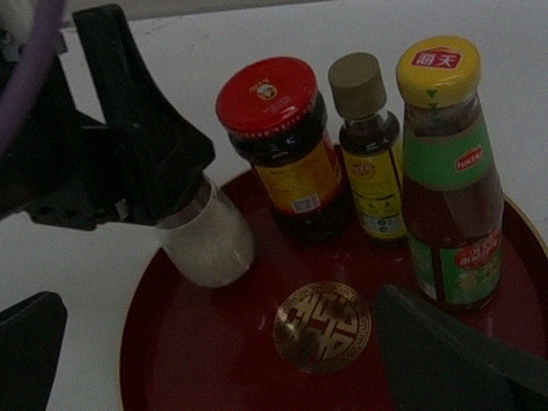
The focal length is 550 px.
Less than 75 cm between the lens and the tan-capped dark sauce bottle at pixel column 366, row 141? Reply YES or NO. YES
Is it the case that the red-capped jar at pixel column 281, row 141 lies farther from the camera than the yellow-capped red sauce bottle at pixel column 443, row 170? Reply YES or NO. YES
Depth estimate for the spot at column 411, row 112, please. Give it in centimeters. 24.4 cm
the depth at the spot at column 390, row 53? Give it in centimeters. 53.5 cm
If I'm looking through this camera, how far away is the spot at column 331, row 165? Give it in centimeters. 37.8 cm
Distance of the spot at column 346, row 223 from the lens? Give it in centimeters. 41.5 cm
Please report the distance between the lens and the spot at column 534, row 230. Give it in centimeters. 35.2 cm
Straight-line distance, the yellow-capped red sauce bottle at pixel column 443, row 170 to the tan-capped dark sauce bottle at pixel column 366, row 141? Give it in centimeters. 7.7 cm
